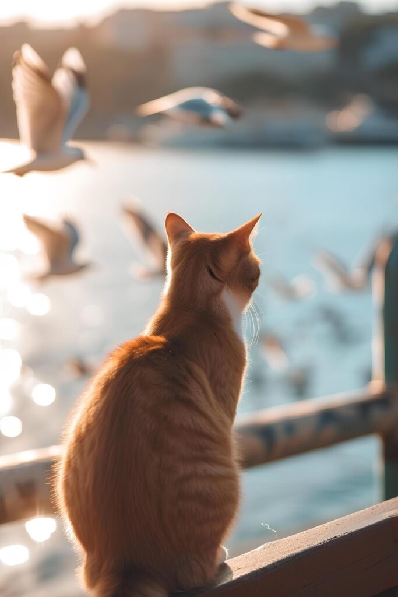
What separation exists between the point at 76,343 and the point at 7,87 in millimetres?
5279

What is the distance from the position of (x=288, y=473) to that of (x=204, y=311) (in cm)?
432

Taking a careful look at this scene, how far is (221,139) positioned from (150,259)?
1403 cm

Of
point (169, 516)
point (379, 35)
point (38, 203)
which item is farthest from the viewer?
point (379, 35)

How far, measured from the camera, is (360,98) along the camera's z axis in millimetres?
17672

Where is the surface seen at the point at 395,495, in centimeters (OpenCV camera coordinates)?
(73, 73, 244)

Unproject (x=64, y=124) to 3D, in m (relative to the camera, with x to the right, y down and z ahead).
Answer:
(-0.32, -0.42, 1.59)

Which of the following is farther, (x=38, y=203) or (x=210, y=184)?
(x=210, y=184)

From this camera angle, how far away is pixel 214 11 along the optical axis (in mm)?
2684

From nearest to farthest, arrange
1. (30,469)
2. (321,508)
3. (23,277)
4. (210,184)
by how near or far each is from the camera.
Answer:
(30,469)
(23,277)
(321,508)
(210,184)

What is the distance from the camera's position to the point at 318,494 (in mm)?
4766

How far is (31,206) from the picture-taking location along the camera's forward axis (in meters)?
7.51

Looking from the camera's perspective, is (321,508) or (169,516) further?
(321,508)

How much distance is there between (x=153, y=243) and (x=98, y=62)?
695 centimetres

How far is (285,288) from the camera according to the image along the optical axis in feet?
19.6

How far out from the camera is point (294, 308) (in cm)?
910

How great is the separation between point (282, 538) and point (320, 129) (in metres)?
18.3

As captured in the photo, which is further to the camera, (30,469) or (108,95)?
(108,95)

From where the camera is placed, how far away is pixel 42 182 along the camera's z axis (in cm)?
1183

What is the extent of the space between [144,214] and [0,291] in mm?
7222

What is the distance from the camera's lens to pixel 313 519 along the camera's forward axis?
4426 mm

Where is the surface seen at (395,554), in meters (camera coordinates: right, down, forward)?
(0.31, 0.41, 1.04)

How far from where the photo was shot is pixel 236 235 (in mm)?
1110
